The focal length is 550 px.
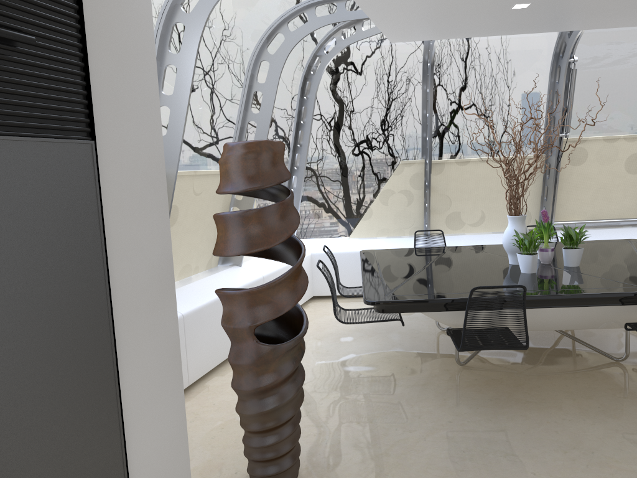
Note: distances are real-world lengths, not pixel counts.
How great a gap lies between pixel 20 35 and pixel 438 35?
4439mm

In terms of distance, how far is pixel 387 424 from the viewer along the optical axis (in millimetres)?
3599

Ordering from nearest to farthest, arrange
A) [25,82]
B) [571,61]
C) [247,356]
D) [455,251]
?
[25,82] < [247,356] < [455,251] < [571,61]

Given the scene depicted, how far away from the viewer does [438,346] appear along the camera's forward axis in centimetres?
509

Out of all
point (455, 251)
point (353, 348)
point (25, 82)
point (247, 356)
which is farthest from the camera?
point (455, 251)

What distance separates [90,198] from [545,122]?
6.34 meters

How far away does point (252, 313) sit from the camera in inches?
107

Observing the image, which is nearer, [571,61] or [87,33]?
[87,33]

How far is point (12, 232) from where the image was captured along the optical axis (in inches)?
61.7

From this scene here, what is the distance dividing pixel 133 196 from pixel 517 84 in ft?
19.2

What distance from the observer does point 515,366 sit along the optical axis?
452 cm

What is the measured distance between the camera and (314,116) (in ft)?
23.0

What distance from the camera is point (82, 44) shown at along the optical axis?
1.85 metres

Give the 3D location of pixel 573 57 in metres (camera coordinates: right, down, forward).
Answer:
(2.94, -2.09, 6.36)

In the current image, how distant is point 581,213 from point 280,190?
5.69 metres

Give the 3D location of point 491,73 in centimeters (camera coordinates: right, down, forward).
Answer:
(211, -201, 670)

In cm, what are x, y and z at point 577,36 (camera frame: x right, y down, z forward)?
(282, -220, 600)

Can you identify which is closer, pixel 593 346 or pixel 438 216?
pixel 593 346

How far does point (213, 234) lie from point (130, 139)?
11.2ft

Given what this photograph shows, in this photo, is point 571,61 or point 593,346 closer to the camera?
point 593,346

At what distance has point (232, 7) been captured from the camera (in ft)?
14.9

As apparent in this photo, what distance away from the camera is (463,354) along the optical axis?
486cm

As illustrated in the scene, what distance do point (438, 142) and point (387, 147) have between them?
0.66 m
